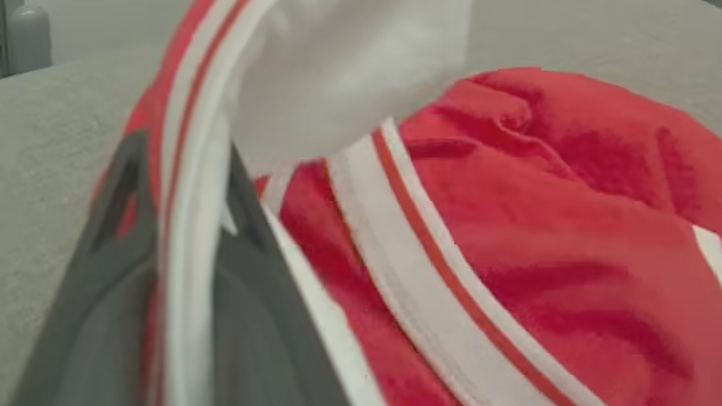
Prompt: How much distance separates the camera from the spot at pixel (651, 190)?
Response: 29.0 cm

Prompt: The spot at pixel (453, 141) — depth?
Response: 26.7 cm

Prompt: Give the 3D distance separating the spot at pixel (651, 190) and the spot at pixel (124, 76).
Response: 23.8 cm

